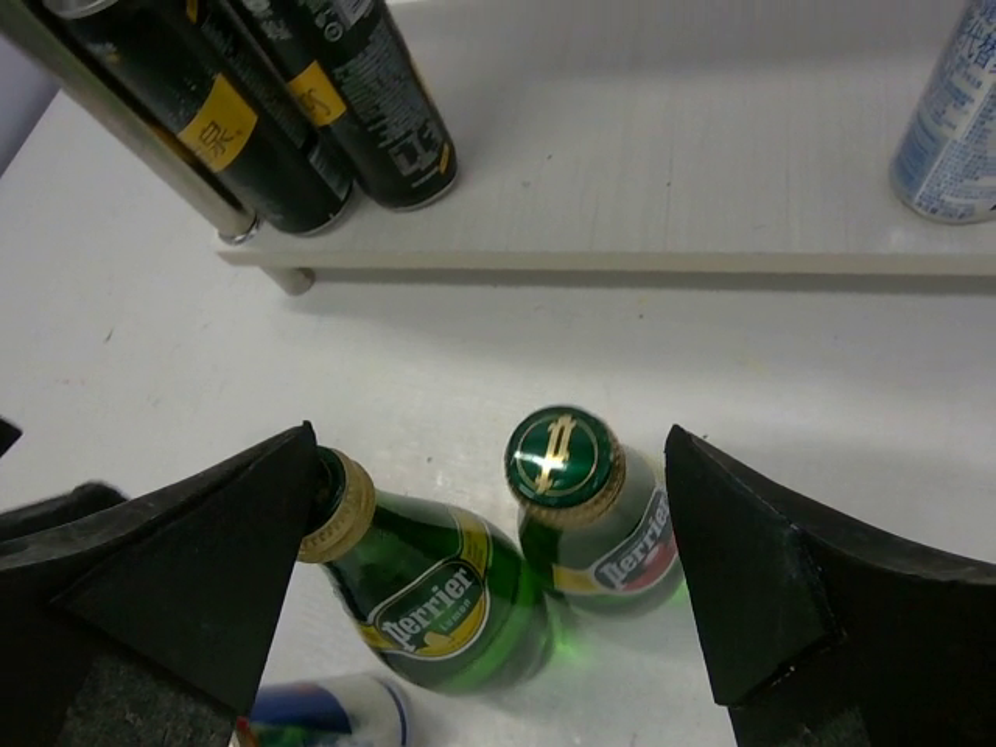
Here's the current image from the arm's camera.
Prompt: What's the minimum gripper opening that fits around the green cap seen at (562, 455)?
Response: Just about 26 millimeters.

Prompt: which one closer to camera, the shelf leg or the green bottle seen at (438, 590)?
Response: I'd say the green bottle.

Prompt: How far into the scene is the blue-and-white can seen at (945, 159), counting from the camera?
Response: Depth: 235 millimeters.

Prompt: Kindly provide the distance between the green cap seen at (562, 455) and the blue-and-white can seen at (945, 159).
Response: The distance is about 210 millimeters.

